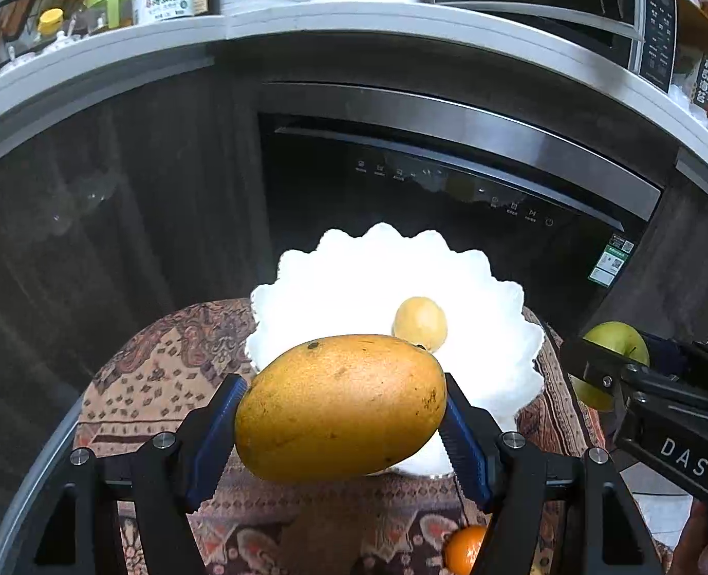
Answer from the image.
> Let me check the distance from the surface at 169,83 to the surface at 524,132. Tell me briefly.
Roughly 443mm in a straight line.
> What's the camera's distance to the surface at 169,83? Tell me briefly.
290mm or so.
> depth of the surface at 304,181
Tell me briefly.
Approximately 476mm.
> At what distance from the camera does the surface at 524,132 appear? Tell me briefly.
303mm from the camera.
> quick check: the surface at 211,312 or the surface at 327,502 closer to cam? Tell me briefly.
Going with the surface at 327,502.
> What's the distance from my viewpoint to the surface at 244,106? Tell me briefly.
The surface at 244,106 sits about 414mm away.
